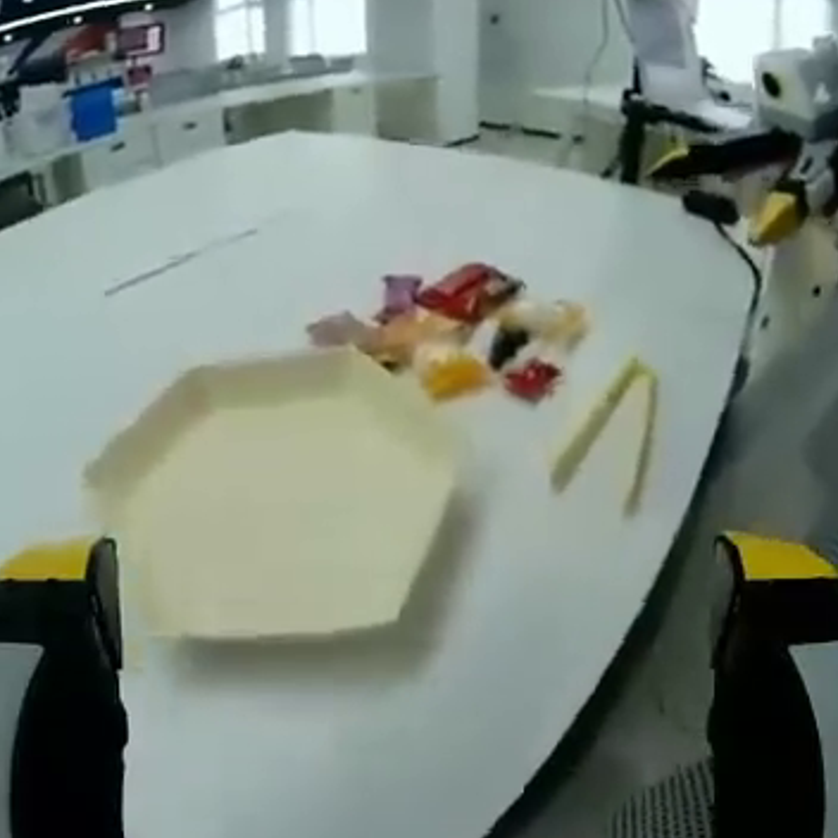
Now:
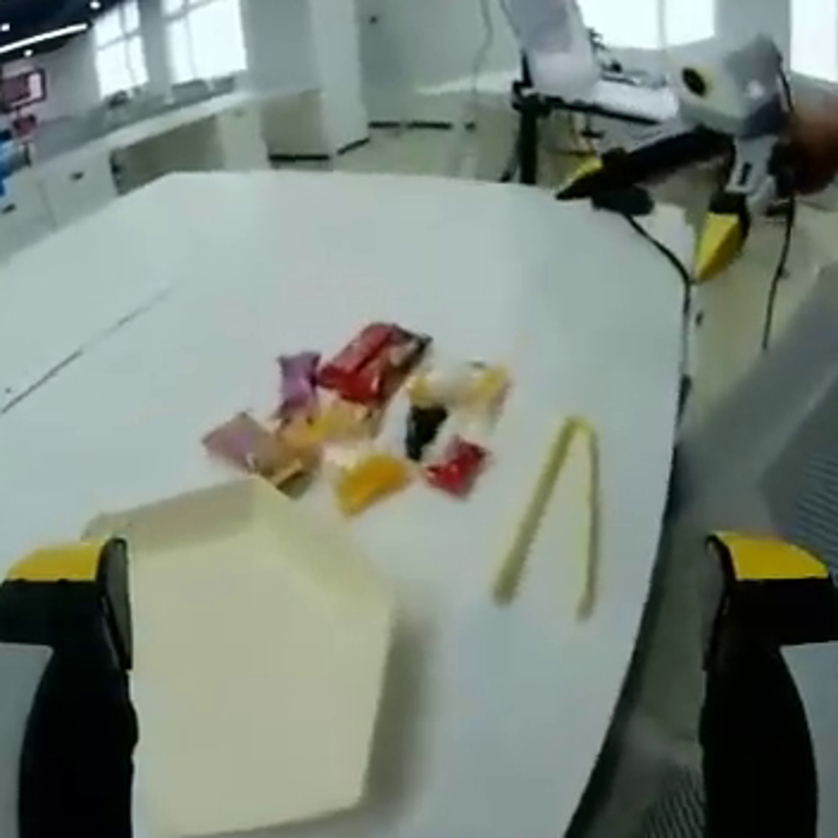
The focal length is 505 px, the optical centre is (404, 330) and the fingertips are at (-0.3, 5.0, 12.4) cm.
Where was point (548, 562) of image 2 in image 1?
[601, 467]
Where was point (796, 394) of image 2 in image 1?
out of view
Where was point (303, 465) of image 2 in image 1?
[394, 358]
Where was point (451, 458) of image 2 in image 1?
[527, 370]
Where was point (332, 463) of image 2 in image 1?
[424, 355]
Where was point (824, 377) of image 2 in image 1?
out of view
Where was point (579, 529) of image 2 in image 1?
[633, 447]
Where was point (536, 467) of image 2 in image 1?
[602, 391]
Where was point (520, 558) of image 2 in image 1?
[576, 459]
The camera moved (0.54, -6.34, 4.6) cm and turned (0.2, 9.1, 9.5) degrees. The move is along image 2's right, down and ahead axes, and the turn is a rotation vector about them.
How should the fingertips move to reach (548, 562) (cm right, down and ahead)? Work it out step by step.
In image 1: (601, 467)
Lens distortion: too large to triangulate
Depth ≈ 25.4 cm
Right of the camera ≈ 8.1 cm
Down from the camera ≈ 13.1 cm
Offset = (right, down, depth) − fingertips = (8.1, 13.1, 25.4) − (-0.3, 5.0, 12.4) = (8.4, 8.1, 13.0) cm
Between the fingers? no
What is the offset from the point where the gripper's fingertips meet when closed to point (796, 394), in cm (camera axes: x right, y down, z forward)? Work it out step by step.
In image 1: out of view, so can't triangulate
Depth ≈ 22.2 cm
Right of the camera ≈ 22.4 cm
Down from the camera ≈ 3.6 cm
Offset = (right, down, depth) − fingertips = (22.4, 3.6, 22.2) − (-0.3, 5.0, 12.4) = (22.7, -1.4, 9.8) cm
Between the fingers? no
